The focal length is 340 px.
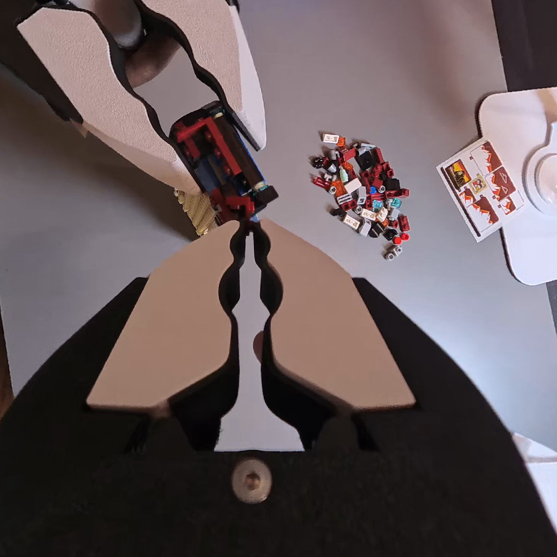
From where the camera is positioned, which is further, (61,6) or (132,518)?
(61,6)

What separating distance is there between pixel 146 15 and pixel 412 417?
0.162 meters

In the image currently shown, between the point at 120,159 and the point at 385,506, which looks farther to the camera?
the point at 120,159

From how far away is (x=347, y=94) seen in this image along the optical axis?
34.4 cm

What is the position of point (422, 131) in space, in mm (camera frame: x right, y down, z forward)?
(157, -166, 372)

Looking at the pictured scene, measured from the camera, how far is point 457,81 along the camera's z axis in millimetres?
384

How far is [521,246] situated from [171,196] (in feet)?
1.302

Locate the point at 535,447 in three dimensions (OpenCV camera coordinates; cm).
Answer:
(27.2, 17.7, 40.8)

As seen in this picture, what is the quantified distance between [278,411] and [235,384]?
0.012m

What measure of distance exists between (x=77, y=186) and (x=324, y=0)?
0.316 meters

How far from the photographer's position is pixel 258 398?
0.328 metres

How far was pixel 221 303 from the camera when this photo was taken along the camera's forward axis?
0.287 feet

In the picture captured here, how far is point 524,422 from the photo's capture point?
42.2cm

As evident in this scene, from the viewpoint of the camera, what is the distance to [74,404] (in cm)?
6.3

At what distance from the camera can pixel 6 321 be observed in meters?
0.261

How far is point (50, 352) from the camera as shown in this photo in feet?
0.893
